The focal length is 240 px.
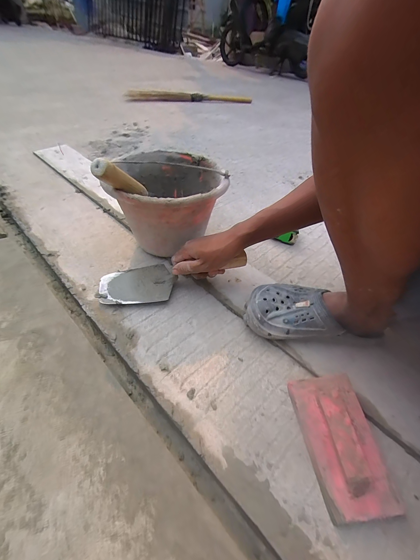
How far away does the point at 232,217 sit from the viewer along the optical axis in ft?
2.23

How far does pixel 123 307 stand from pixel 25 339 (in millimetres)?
151

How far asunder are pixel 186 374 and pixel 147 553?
0.18 metres

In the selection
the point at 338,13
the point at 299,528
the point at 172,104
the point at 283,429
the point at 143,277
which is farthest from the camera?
the point at 172,104

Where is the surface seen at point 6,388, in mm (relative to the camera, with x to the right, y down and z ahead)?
(-274, 145, 326)

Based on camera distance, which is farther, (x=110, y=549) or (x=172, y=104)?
(x=172, y=104)

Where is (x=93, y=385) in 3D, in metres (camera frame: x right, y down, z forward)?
(-0.165, 0.148, 0.342)

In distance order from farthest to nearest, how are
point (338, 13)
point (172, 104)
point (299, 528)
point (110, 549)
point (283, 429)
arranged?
point (172, 104), point (283, 429), point (299, 528), point (110, 549), point (338, 13)

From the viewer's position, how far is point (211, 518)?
26.1 centimetres

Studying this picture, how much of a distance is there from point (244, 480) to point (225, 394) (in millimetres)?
100

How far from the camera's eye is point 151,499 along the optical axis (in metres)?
0.27

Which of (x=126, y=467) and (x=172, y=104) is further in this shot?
(x=172, y=104)

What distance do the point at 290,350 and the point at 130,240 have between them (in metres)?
0.43

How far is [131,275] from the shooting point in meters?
0.48

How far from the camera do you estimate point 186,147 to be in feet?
3.33

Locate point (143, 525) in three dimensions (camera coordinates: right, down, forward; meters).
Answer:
(-0.069, 0.255, 0.254)

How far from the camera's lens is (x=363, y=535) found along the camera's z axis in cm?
26.9

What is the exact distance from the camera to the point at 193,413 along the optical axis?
1.118 feet

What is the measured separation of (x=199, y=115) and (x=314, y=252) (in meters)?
1.21

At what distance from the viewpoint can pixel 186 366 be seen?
383 mm

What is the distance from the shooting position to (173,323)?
43.4 centimetres

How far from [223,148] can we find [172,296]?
0.85 metres

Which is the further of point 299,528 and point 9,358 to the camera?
point 9,358
